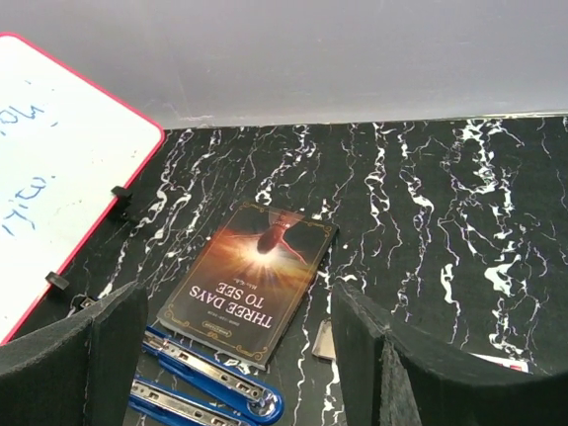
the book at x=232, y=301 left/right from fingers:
Left by 2 cm
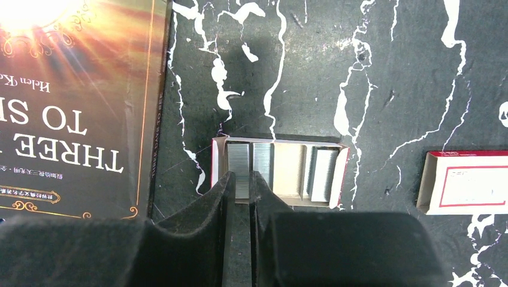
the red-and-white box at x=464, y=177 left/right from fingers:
Right by 13 cm
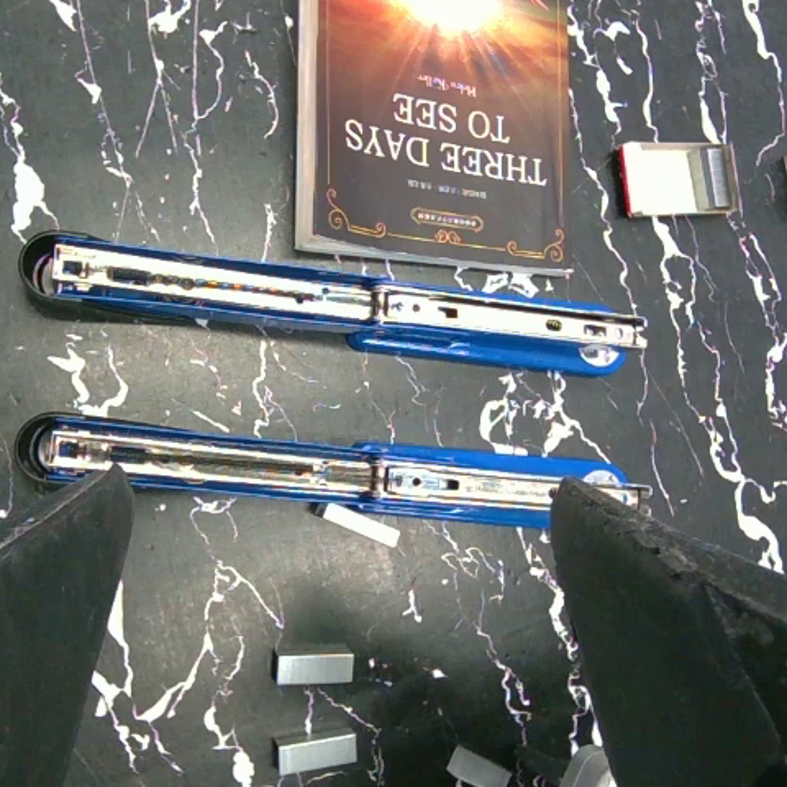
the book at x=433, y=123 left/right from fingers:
Right by 4 cm
